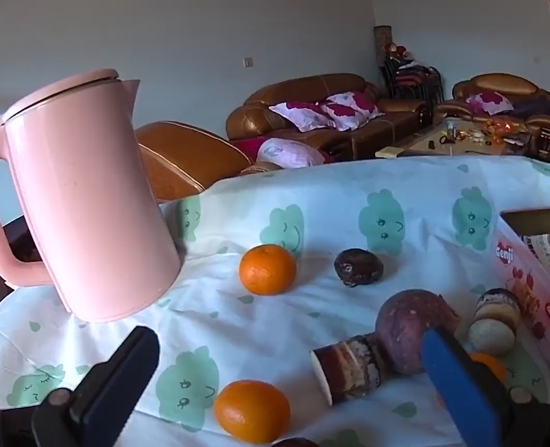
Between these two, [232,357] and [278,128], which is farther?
[278,128]

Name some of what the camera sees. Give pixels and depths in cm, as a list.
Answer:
- purple fruit (412,330): 14.8 cm
- pink kettle (87,206): 22.6 cm

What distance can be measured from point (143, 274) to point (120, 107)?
0.152 m

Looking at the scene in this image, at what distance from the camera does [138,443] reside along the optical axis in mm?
145

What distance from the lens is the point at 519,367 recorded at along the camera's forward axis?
13.8cm

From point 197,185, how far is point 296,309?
879 millimetres

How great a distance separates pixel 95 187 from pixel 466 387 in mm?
267

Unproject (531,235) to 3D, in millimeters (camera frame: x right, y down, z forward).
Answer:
(242, 8, 228)

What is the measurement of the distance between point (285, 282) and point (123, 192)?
0.158 metres

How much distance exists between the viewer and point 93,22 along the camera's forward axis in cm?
162.8

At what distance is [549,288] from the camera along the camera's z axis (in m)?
0.138

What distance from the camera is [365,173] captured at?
0.312 metres

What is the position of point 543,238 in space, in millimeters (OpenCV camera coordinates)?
(259, 11, 224)

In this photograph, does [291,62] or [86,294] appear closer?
[86,294]

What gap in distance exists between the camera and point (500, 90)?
280.9 centimetres

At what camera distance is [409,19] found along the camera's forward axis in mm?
3485

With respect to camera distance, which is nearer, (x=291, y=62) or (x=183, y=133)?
(x=183, y=133)

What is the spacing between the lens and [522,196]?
248mm
